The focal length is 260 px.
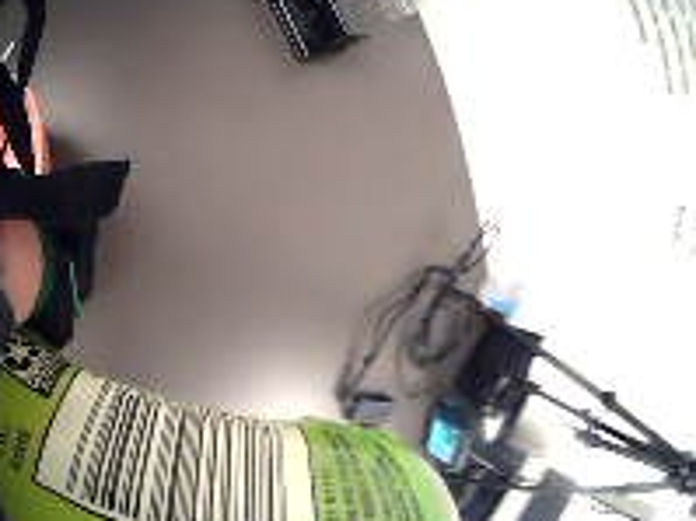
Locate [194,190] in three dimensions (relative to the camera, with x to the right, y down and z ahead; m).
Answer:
(-0.135, -0.065, 0.214)

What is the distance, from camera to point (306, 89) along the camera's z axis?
10.28 inches

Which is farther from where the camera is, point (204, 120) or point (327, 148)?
point (327, 148)

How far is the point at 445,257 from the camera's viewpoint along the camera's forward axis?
437 mm

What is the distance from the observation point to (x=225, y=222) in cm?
23.2

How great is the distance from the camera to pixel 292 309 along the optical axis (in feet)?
0.894

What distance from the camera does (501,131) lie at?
14.56 inches

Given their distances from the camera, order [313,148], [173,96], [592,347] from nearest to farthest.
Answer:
[173,96], [313,148], [592,347]

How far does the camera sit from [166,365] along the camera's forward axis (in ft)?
0.650

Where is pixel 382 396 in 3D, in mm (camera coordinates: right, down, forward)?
(52, 209, 369)

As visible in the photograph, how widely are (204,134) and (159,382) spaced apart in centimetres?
22.5

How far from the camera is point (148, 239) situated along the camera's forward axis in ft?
0.635

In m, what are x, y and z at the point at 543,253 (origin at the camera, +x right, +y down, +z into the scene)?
(0.357, -0.025, 0.411)

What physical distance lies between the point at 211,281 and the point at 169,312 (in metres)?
0.047

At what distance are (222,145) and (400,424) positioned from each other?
487mm

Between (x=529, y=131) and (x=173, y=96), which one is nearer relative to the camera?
(x=173, y=96)

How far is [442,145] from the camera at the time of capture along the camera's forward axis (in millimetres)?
402

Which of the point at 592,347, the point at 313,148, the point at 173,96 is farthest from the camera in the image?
the point at 592,347

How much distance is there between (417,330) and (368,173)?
10.01 inches

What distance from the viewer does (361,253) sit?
325mm

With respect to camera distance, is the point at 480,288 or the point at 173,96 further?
the point at 480,288

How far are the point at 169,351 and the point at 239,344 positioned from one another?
0.219 feet

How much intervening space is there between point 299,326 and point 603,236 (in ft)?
1.525
